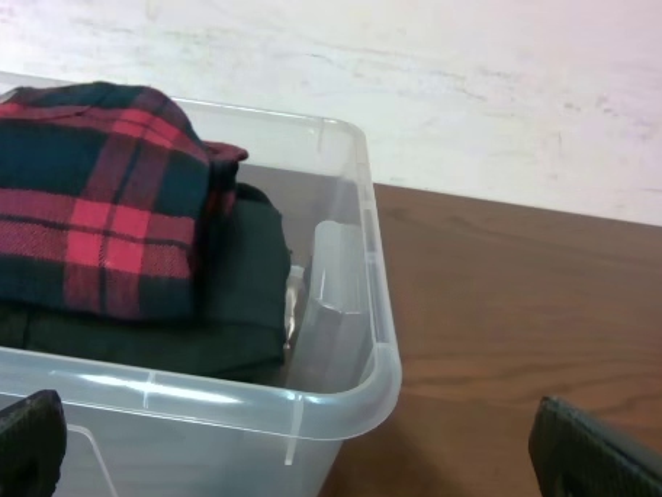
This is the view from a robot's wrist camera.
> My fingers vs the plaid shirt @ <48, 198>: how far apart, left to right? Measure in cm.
9.9 cm left.
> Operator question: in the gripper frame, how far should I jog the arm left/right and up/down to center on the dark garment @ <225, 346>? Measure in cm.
3.2 cm left / 4.8 cm down.
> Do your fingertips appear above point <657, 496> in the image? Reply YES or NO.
YES.
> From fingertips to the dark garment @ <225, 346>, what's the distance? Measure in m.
0.114 m.
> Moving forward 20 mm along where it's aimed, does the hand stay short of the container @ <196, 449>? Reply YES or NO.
YES.
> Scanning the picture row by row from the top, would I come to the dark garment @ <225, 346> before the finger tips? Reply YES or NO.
YES.
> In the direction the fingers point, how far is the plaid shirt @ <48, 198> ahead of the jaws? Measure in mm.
106 mm.
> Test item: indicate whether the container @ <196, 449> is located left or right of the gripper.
Left.
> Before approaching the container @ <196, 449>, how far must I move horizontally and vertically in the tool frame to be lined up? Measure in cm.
3.5 cm left / 5.6 cm down.
